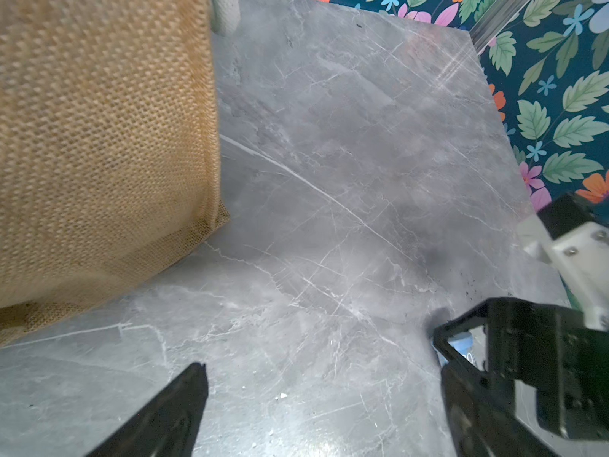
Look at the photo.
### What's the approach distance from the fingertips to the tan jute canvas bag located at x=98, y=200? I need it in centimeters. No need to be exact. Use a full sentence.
Along where the gripper points, the separation between its tips and the tan jute canvas bag located at x=98, y=200 is 4 centimeters.

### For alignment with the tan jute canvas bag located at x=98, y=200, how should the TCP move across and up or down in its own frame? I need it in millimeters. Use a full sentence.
The in-plane displacement from the gripper axis to the tan jute canvas bag located at x=98, y=200 amounts to 100 millimeters to the left and 49 millimeters up.

